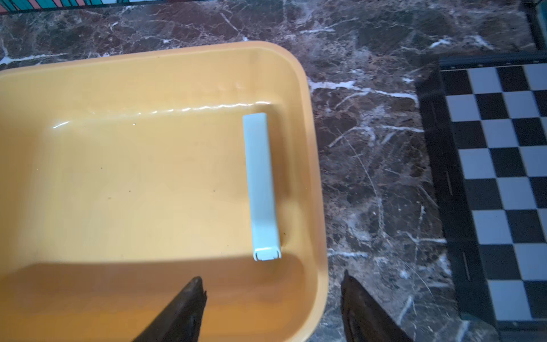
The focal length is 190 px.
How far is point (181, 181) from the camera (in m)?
0.23
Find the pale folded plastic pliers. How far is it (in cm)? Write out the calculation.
Location: (261, 186)
Edges: (247, 188), (273, 185)
Size in pixels = √((273 - 247)² + (188 - 185)²) = 26 px
Physical size ≈ 2.6 cm
Distance = focal length × physical size / size in pixels = 190 × 2.6 / 26 = 19.0 cm
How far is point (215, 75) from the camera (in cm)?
20.9
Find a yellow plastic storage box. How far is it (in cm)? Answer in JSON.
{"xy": [118, 67], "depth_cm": 19.5}
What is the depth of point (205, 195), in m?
0.23
